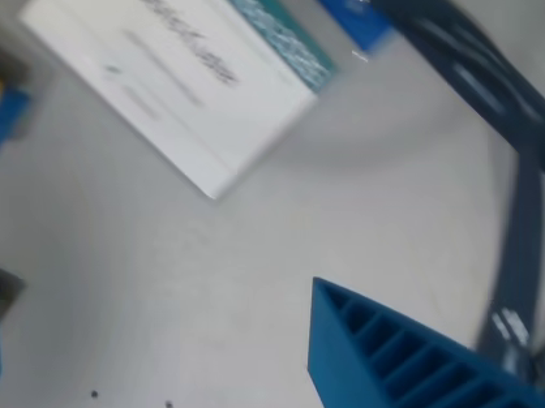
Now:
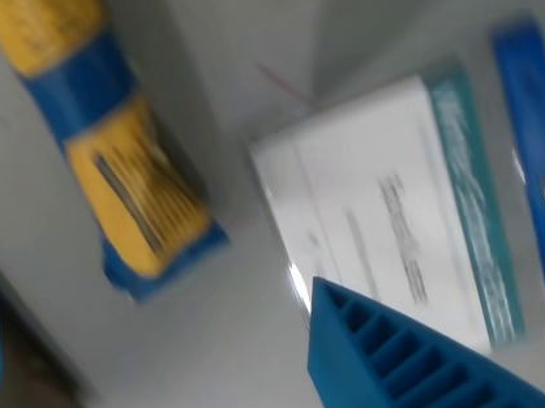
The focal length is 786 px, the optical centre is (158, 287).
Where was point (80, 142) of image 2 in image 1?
out of view
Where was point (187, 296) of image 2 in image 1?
[39, 164]
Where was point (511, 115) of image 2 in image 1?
out of view
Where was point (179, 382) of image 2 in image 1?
[74, 240]
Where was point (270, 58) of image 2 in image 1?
out of view
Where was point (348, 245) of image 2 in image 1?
[143, 60]
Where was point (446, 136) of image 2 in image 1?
out of view
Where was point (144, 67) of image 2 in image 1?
out of view
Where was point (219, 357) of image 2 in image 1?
[94, 205]
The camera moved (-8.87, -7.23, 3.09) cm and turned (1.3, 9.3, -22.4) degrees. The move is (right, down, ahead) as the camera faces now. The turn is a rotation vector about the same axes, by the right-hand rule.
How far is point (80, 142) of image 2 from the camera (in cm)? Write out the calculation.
Match in image 1: out of view, so can't triangulate
Depth ≈ 23.1 cm
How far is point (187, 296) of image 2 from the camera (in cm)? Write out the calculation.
Match in image 1: (39, 164)
Lens distortion: small
Without the rotation = (39, 164) rotated by (-1.3, -9.3, 22.4) degrees = (-37, 116)
Disparity in x = -37 − 187 = -224 px
Pixels from centre = -37 − 158 = -195 px
Depth = (focal length × move right − pixels from centre × move ahead) ÷ disparity = (786 × (-8.87) − (-195) × 3.09) ÷ (-224) = (-6971.82 − (-602.55)) ÷ (-224) = -6369.27 ÷ (-224) = 28.4 cm
